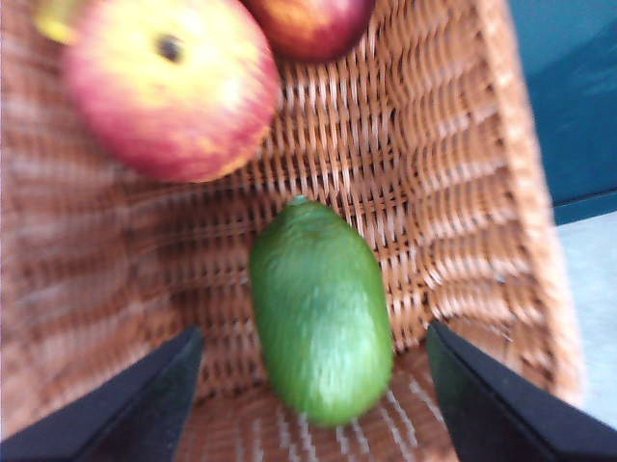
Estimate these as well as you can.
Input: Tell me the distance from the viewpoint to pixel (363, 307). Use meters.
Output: Maybe 0.156 meters.
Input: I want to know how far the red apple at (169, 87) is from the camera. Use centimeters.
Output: Maybe 13.8 centimeters.
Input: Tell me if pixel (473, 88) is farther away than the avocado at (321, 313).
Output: Yes
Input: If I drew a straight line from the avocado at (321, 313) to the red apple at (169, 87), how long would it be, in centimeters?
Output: Roughly 8.9 centimeters in a straight line.
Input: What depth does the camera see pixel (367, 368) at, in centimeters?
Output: The camera is 15.7 centimeters from pixel (367, 368).
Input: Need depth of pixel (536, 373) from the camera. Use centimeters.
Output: 16.7 centimeters from the camera.
